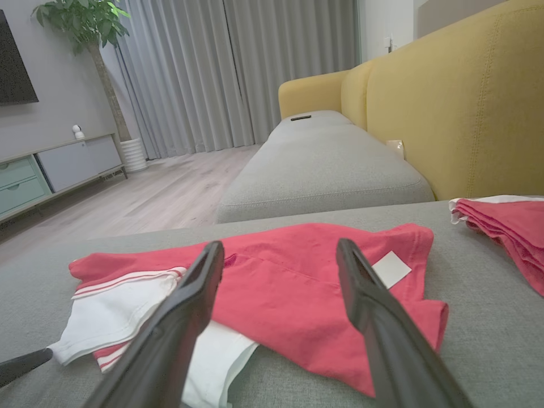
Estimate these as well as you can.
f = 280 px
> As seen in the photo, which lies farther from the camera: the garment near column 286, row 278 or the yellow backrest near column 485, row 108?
The yellow backrest
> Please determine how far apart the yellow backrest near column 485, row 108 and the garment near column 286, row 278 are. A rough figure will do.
0.52 m
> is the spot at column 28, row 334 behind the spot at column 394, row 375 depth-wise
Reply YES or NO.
YES
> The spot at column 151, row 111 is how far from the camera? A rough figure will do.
3.99 m
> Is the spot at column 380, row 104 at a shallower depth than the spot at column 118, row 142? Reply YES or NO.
YES
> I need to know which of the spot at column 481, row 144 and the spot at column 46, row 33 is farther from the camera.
The spot at column 46, row 33
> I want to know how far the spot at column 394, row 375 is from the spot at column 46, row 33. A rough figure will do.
3.83 m
